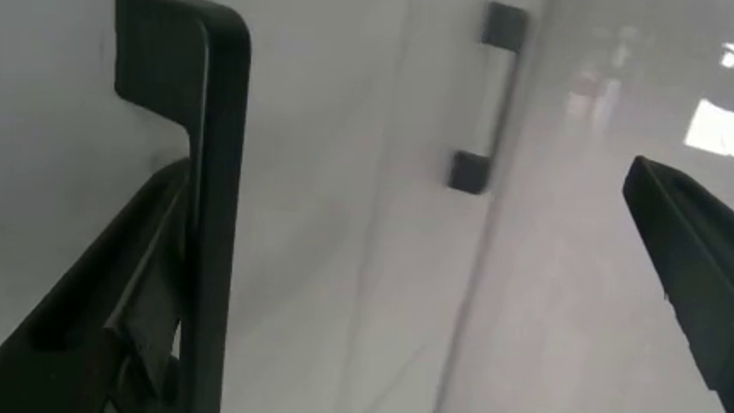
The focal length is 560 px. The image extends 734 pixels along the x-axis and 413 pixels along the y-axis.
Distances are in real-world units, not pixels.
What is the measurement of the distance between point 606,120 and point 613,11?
0.089 m

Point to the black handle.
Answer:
(195, 215)

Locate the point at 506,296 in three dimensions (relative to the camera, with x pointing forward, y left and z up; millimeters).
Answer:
(563, -140, -91)

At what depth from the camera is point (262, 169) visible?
0.615ft

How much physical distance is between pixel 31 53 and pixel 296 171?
10.2 centimetres

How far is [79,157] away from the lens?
130 millimetres

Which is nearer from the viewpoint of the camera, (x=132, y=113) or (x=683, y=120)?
(x=132, y=113)

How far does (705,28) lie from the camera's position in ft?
1.385

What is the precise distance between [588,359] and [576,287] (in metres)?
0.076

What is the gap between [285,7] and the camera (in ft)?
0.574

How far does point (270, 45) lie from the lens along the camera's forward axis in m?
0.174

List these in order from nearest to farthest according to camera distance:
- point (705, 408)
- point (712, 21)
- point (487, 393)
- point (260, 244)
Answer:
1. point (260, 244)
2. point (712, 21)
3. point (705, 408)
4. point (487, 393)

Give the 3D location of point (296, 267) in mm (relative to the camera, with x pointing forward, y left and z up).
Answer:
(225, 28, -24)

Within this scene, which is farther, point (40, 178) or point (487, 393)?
point (487, 393)

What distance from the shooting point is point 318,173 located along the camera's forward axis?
0.218 m

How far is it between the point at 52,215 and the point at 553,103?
1.451 ft

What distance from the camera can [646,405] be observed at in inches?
20.85

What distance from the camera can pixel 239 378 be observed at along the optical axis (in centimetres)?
21.3
